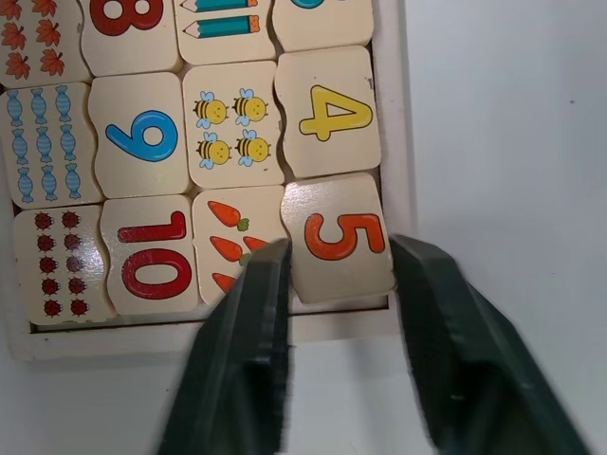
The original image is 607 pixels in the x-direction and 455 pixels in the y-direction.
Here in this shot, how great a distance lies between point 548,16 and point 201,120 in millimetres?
107

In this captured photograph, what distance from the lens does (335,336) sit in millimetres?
115

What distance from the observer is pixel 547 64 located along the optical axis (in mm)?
110

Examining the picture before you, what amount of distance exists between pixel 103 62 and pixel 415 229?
0.343 feet

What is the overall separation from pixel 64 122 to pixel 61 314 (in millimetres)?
58

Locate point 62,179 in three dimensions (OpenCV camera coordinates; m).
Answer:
(-0.073, -0.013, 0.109)

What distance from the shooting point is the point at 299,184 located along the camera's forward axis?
10.7 centimetres

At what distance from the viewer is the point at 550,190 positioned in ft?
0.37

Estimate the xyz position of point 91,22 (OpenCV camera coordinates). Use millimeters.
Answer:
(-62, -58, 105)

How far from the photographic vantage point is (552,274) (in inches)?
4.52

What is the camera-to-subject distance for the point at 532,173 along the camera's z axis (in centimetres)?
11.2

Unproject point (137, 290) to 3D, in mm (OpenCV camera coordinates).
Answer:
(-51, 20, 111)

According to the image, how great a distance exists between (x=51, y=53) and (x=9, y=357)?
0.316ft

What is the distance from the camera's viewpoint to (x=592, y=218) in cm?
11.3

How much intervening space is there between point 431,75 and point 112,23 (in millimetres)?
94

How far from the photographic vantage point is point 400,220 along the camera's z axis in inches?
4.41

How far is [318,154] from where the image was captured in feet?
0.35

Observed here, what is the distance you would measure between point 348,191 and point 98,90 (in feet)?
0.26
